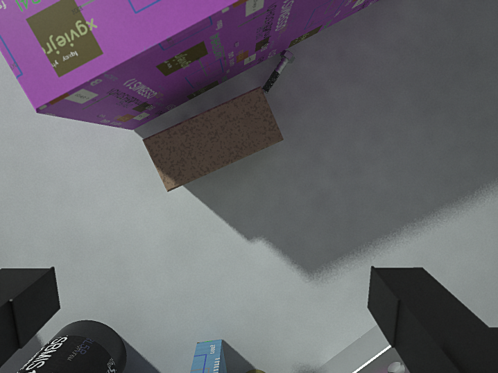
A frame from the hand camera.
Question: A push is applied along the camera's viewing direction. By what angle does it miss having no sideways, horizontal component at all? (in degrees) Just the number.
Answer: 7

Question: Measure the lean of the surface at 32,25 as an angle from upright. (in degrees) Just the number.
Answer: 90

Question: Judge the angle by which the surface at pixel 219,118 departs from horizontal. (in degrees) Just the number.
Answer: 0

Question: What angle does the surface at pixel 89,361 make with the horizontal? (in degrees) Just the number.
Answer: 90

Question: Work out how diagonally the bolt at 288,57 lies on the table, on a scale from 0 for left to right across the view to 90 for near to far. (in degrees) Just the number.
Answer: 56

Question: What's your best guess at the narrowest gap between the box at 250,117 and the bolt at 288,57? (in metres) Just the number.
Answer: 0.004

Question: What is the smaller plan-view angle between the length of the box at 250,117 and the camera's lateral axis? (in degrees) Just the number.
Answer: 24

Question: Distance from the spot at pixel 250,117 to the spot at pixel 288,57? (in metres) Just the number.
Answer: 0.045

